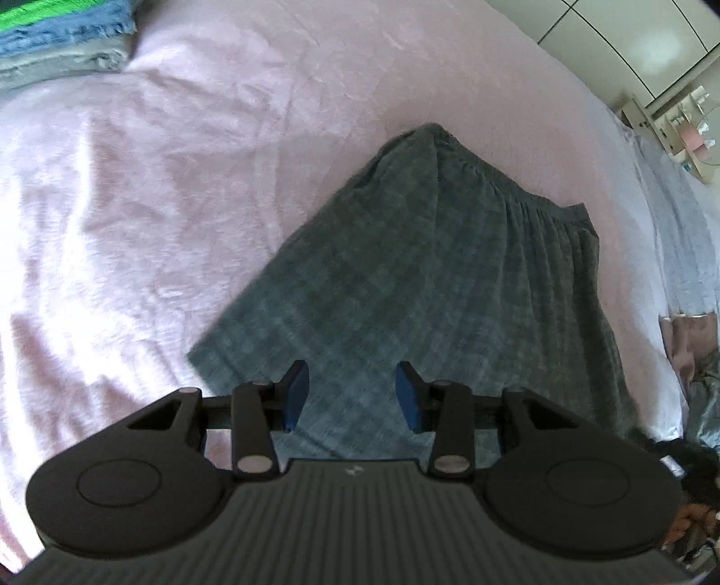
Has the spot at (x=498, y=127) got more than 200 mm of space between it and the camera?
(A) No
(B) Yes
(B) Yes
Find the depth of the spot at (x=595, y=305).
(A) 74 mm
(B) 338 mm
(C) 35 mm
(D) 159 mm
(B) 338 mm
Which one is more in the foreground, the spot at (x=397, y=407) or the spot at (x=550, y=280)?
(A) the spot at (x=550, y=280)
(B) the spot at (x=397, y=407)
(B) the spot at (x=397, y=407)
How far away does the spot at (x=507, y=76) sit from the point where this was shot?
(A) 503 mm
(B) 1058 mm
(A) 503 mm
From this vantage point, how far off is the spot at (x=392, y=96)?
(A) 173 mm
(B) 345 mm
(B) 345 mm
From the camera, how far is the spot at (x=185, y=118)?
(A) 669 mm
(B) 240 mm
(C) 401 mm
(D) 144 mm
(B) 240 mm
